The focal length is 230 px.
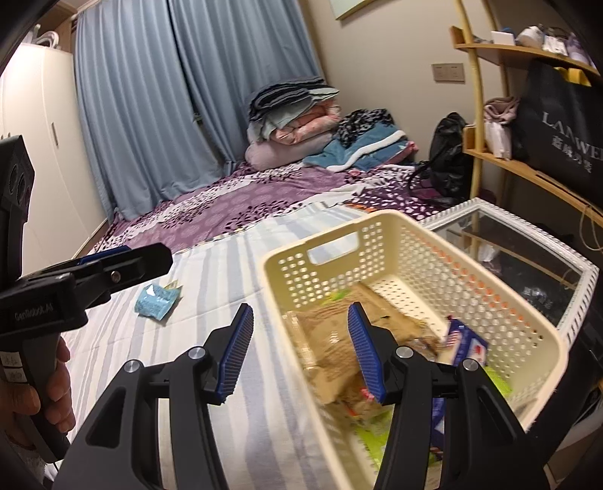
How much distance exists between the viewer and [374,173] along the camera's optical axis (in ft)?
3.334

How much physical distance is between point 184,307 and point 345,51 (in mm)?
1674

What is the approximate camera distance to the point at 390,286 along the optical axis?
0.319 meters

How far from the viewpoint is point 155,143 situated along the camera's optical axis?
1.245 m

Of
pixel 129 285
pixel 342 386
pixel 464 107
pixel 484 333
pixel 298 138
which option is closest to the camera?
pixel 129 285

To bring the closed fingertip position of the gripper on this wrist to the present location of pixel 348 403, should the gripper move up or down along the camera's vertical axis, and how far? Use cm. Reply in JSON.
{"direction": "down", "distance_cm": 8.7}

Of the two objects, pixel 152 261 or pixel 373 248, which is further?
pixel 373 248

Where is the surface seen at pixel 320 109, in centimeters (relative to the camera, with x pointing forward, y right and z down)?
(124.0, 12.3, -85.7)

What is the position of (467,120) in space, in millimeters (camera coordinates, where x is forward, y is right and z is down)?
(658, 681, -523)

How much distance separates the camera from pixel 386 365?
0.071 m

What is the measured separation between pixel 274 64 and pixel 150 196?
4.360ft

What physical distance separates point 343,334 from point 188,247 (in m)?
0.792

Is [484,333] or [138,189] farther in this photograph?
[138,189]

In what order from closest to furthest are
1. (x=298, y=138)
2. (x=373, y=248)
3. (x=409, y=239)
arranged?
(x=409, y=239), (x=373, y=248), (x=298, y=138)

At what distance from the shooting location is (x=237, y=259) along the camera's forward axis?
1.641 ft

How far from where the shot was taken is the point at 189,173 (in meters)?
1.438

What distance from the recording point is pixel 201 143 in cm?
132.2

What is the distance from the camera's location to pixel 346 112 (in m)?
1.430

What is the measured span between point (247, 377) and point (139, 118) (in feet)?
5.551

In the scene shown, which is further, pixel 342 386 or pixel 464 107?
pixel 464 107

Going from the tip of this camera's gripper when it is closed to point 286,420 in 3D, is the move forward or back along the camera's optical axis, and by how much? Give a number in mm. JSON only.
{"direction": "forward", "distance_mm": 59}

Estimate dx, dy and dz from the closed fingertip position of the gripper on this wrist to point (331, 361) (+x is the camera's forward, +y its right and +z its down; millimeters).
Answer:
(17, 20, 41)

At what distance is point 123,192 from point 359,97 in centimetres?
175.3

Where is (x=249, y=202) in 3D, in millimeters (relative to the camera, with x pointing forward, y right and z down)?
(1030, -235, -211)

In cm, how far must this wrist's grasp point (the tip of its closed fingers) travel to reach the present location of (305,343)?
5.4

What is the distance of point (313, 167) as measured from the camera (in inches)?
48.42

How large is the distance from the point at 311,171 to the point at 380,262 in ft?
3.202
